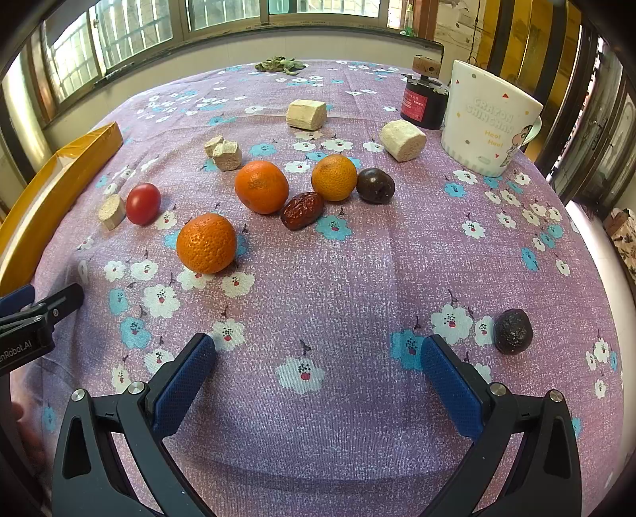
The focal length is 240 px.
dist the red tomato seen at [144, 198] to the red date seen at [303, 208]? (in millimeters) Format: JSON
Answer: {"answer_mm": 120}
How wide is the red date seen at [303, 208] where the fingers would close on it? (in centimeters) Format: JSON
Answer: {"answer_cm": 1.9}
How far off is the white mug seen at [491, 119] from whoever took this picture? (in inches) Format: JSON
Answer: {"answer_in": 5.7}
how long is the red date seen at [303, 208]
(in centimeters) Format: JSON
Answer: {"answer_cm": 2.9}
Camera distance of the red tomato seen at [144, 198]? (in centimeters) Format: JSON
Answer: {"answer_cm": 14.3}
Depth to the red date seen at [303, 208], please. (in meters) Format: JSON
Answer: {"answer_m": 0.143}
